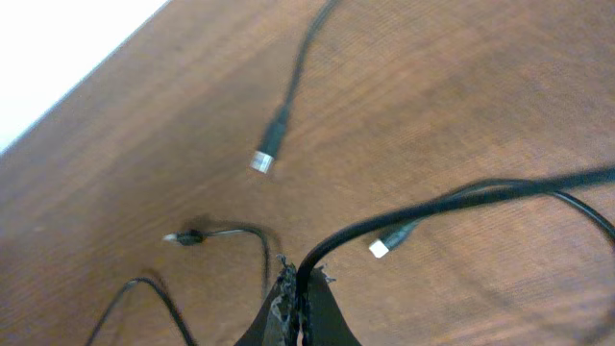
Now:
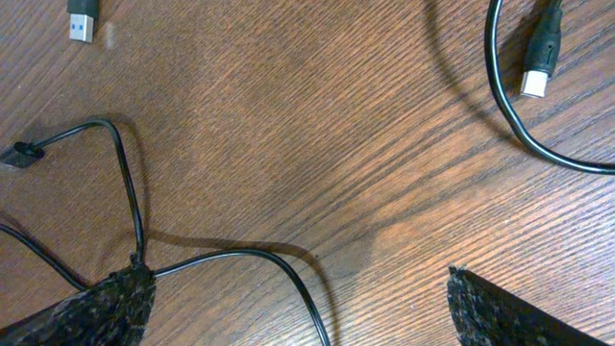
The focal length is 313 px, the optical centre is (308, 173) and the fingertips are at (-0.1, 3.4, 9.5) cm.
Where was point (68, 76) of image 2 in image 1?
[241, 189]
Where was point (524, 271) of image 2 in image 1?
out of view
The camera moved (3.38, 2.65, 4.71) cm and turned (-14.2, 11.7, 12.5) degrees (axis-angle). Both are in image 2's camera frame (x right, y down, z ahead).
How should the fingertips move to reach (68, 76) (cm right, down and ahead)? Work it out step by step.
In image 1: (241, 189)
Lens distortion: small
With the camera's turn undone = (241, 189) rotated by (14.2, -11.7, -12.5) degrees = (166, 132)
Disparity in x = 166 − 68 = 98 px
Pixels from centre = 166 − 308 = -142 px
Depth = (focal length × move right − pixels from centre × move ahead) ÷ disparity = (313 × 3.38 − (-142) × 4.71) ÷ 98 = (1057.94 − (-668.82)) ÷ 98 = 1726.76 ÷ 98 = 17.6 cm
Right of the camera ≈ -13.6 cm
Down from the camera ≈ -5.6 cm
From the fingertips = (right, down, depth) − fingertips = (-13.6, -5.6, 17.6) − (-0.1, 3.4, 9.5) = (-13.5, -9.0, 8.1) cm
Would the fingertips close on that exact spot? no
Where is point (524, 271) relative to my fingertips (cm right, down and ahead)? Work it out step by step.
In image 1: out of view, so can't triangulate
Depth ≈ 11.8 cm
Right of the camera ≈ 8.3 cm
Down from the camera ≈ 3.7 cm
From the fingertips = (right, down, depth) − fingertips = (8.3, 3.7, 11.8) − (-0.1, 3.4, 9.5) = (8.4, 0.3, 2.3) cm
Would the fingertips close on that exact spot? no
